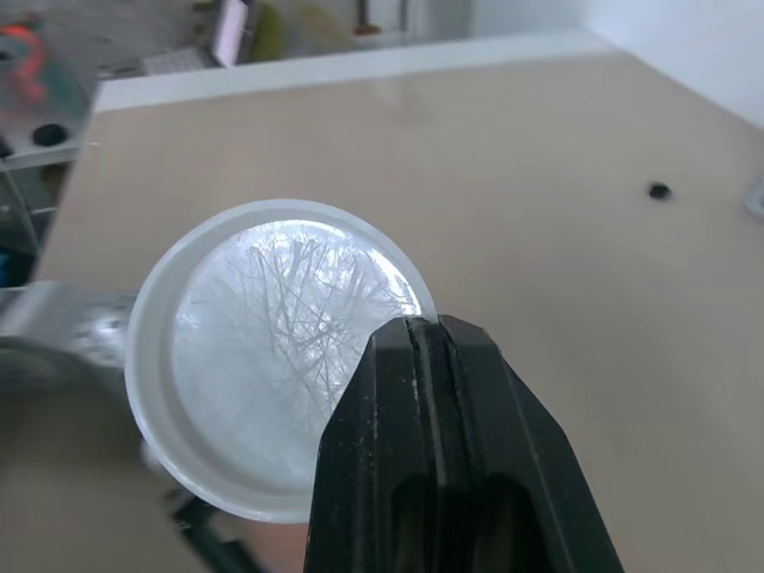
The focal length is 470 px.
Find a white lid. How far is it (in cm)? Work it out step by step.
Pixel: (253, 321)
Endpoints: (177, 477), (345, 212)
Size in pixels = sqrt((345 - 177)**2 + (477 - 212)**2) = 314 px
True size ~ 6.9 cm
Distance = focal length * true size / size in pixels = 470 * 6.9 / 314 = 10.3 cm
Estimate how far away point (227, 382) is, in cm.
11.2
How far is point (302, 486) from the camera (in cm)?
10.4
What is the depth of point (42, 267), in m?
0.395
